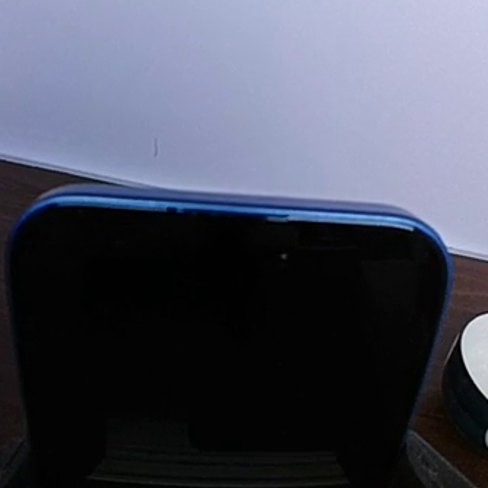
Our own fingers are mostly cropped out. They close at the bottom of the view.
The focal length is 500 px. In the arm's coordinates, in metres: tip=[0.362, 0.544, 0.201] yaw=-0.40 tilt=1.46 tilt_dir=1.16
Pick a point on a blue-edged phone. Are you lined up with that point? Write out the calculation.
Blue-edged phone: at (227, 349)
Going straight down, the gripper lands at: (211, 466)
Offset right in the image ≈ 0.000 m
Offset up in the image ≈ 0.003 m
Image right, in the arm's axes = (cos(yaw), sin(yaw)) = (cos(-0.40), sin(-0.40)) = (0.921, -0.389)
Image up, in the arm's axes = (-sin(yaw), cos(yaw)) = (0.389, 0.921)
Move = offset right × image right + offset up × image up = 0.000 × (0.921, -0.389) + 0.003 × (0.389, 0.921) = (0.001, 0.003) m
New position = tip + move = (0.362, 0.544) + (0.001, 0.003) = (0.363, 0.547) m
Length of the move = √(0.001² + 0.003²) = 0.003 m
Lined up (within 0.02 m)? 0.003 < 0.02, so yes
